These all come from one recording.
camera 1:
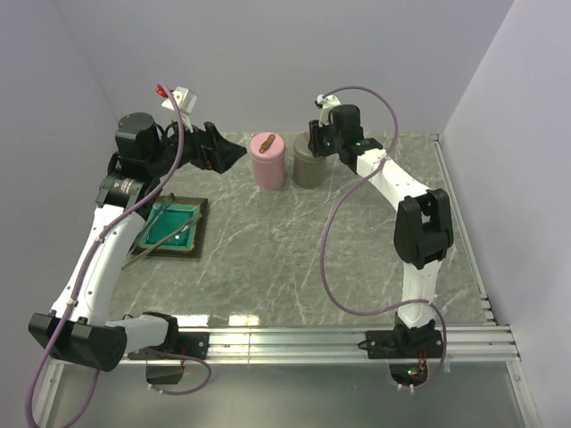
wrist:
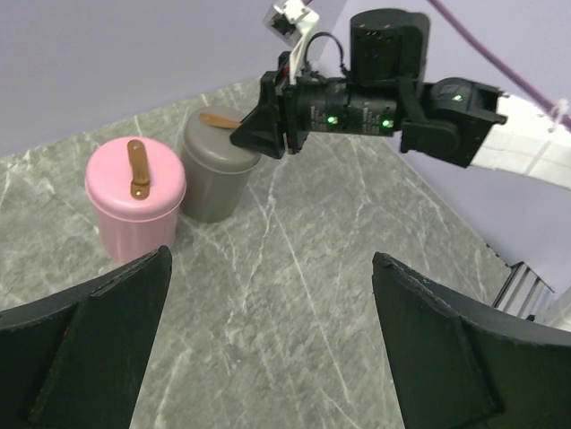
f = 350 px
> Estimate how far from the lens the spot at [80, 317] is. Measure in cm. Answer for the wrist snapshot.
~8.4 centimetres
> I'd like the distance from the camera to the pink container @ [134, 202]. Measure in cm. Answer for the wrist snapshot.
~37.8 centimetres
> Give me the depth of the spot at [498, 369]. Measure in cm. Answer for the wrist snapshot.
~6.1 centimetres
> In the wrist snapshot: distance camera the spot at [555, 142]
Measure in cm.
~31.0 centimetres
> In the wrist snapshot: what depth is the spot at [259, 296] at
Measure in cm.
~54.5 centimetres
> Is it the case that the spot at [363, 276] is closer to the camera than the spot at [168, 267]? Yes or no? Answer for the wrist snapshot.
No
